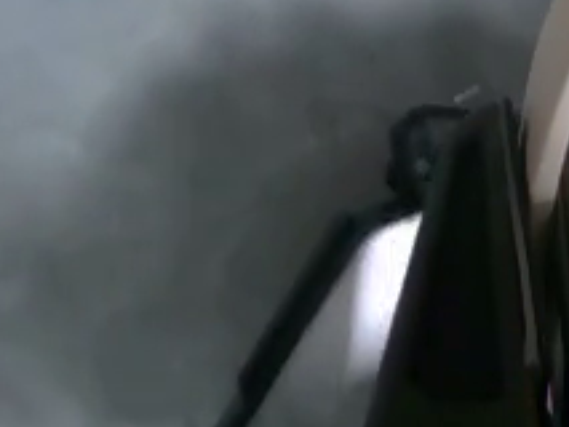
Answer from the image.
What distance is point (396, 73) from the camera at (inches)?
Maybe 28 in.
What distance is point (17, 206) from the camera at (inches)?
Maybe 28 in.
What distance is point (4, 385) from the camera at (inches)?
Maybe 29 in.
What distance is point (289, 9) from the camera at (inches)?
Maybe 27 in.
